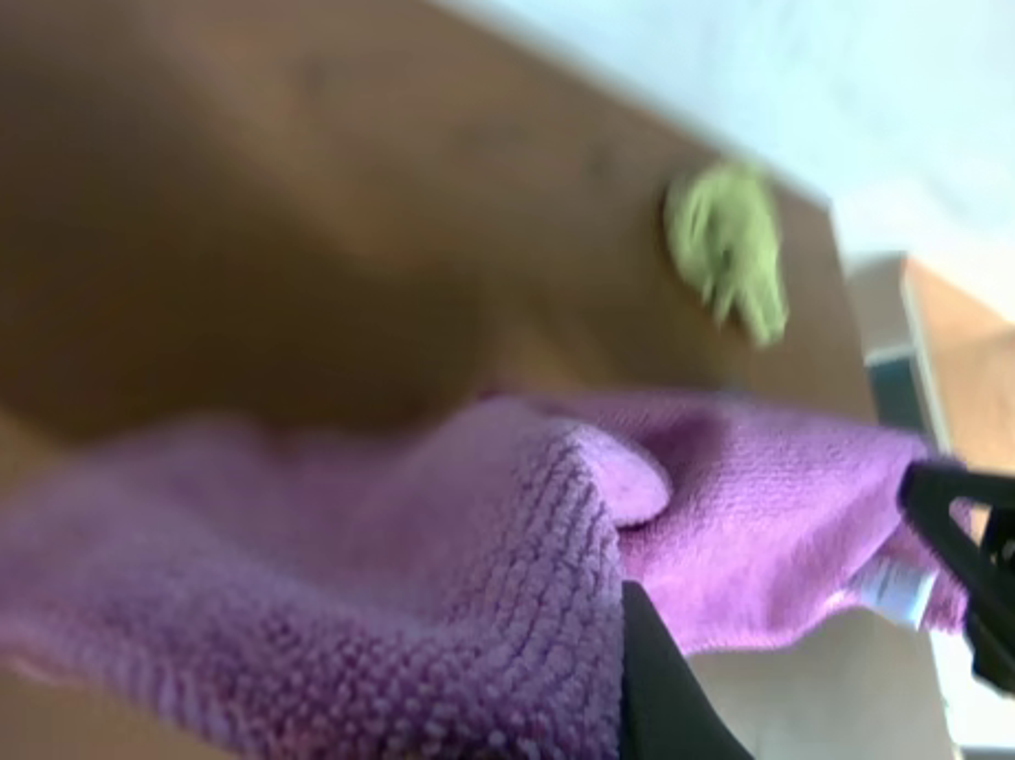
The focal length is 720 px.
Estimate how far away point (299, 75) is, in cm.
36.1
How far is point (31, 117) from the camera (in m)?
0.263
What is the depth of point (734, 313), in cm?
68.2
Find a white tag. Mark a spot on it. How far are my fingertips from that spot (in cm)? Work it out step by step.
Where the fingertips would meet: pixel (577, 618), depth ≈ 9.5 cm
White tag: pixel (890, 585), depth ≈ 22.0 cm
Forward = object depth − fingertip depth = 22.0 − 9.5 = 12.5 cm
Right of the fingertips ≈ 9.6 cm
Down from the fingertips ≈ 3.4 cm
Straight-line distance = √(forward² + right² + down²) = √(12.5² + 9.6² + 3.4²) = 16.1 cm
